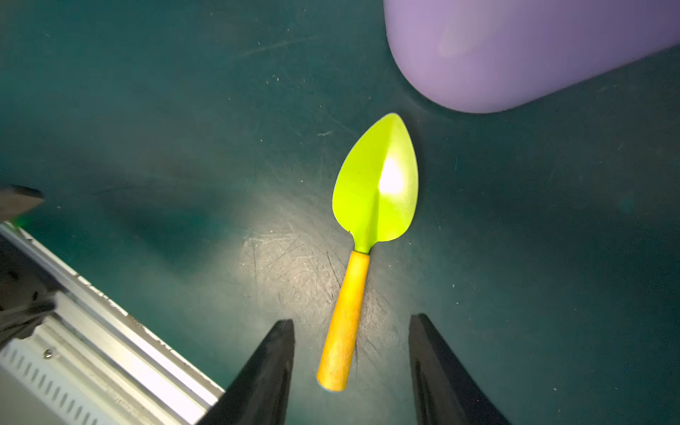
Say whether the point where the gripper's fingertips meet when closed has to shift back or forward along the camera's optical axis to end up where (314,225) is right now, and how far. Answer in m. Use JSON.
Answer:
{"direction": "forward", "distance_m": 0.128}

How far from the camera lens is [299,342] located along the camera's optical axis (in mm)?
226

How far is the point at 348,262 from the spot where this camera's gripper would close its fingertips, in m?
0.125

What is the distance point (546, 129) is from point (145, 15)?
38.9cm

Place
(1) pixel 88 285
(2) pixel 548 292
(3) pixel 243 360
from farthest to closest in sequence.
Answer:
(1) pixel 88 285 > (3) pixel 243 360 > (2) pixel 548 292

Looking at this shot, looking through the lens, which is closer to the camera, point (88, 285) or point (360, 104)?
point (360, 104)

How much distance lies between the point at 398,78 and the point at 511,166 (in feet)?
0.393

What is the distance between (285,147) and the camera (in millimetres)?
224

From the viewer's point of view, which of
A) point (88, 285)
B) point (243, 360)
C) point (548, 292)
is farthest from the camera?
point (88, 285)

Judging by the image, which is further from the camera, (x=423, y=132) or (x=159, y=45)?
(x=159, y=45)

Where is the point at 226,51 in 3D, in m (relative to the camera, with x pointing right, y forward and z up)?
(-0.109, 0.229, 0.134)

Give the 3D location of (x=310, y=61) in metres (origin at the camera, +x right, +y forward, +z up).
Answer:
(-0.028, 0.220, 0.120)

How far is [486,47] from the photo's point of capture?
120mm

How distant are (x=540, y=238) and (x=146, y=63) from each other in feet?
1.309

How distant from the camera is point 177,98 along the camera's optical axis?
0.236 m

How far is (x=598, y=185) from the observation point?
19.4 cm

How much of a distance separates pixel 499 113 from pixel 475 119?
1.9 cm

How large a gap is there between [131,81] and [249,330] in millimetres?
263

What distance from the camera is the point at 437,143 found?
0.208 m

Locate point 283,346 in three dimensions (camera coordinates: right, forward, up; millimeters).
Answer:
(-20, 85, -48)

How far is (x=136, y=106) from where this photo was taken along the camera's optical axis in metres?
0.242

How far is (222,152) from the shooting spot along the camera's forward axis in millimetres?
232

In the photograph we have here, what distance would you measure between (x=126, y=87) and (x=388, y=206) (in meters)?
0.286

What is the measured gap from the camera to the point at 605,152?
192 mm

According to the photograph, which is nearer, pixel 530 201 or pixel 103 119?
pixel 530 201

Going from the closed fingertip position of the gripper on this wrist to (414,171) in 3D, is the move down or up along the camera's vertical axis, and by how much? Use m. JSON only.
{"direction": "up", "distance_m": 0.074}

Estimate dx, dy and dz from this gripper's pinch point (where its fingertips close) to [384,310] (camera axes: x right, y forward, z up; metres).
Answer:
(0.035, 0.122, -0.042)
